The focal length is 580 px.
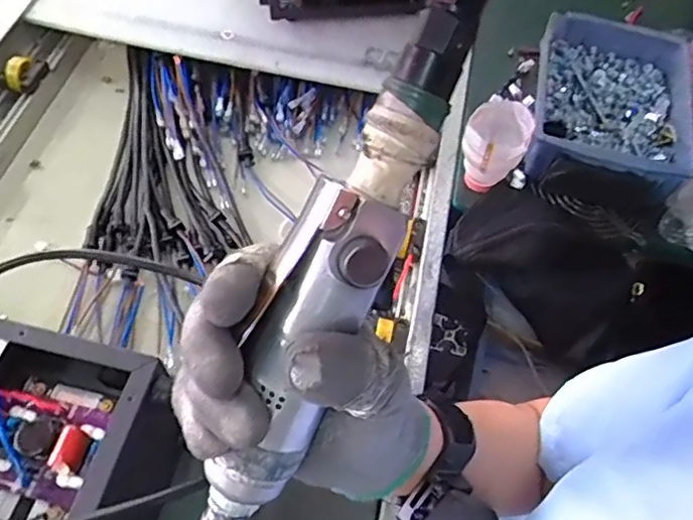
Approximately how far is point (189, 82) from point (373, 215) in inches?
26.96

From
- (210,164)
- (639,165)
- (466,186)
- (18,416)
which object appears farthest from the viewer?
(210,164)

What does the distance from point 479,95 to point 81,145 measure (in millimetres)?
561

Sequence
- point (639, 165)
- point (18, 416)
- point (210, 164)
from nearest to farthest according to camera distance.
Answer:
point (18, 416), point (639, 165), point (210, 164)

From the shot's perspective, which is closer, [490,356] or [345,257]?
[345,257]

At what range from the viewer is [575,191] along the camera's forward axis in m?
0.674

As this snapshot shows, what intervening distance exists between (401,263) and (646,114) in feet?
1.119

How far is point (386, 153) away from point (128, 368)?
0.282m

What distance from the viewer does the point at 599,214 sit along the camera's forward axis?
68.0cm

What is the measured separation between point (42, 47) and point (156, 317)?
45.9 centimetres

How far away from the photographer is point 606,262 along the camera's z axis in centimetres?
60.9

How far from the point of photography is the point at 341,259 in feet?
0.728

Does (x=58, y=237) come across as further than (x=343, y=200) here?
Yes

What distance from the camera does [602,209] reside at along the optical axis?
2.228ft

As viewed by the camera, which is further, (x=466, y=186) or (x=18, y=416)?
(x=466, y=186)

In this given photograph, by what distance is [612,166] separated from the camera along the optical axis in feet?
2.069

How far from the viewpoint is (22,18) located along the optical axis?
82.7 centimetres

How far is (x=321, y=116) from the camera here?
2.745 feet

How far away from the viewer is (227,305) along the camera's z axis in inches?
8.61

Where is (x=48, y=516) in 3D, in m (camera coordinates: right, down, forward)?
(-0.196, 0.169, 0.384)

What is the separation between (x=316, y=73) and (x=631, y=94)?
40.1 cm

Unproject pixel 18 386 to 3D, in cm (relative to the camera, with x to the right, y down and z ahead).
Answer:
(-24.4, 9.4, 43.4)

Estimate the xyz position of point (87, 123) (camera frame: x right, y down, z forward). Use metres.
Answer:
(-0.364, -0.192, 0.818)
